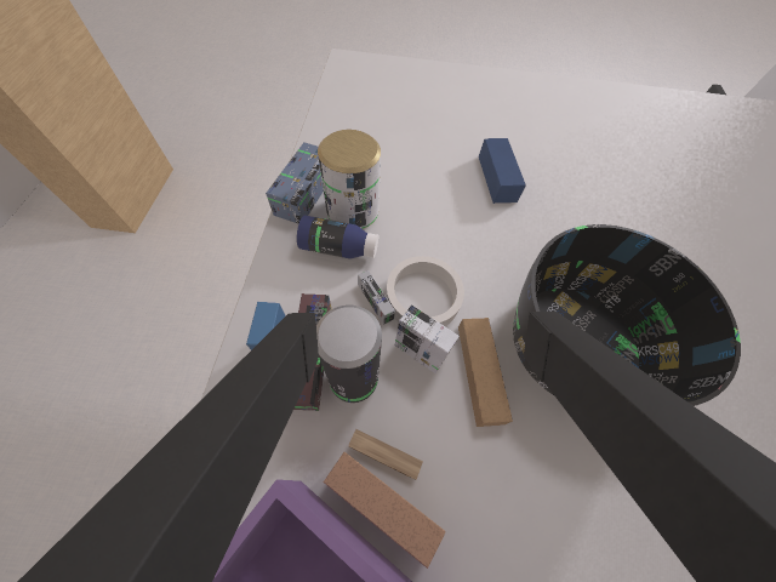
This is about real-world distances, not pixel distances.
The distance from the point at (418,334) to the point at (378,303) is 0.081 m.
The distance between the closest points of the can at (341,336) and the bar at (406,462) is 0.027 m.
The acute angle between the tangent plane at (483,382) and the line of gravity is 89 degrees.
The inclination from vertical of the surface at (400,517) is 90 degrees.
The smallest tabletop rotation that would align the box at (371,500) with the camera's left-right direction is 34 degrees.
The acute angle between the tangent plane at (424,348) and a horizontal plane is 90 degrees.
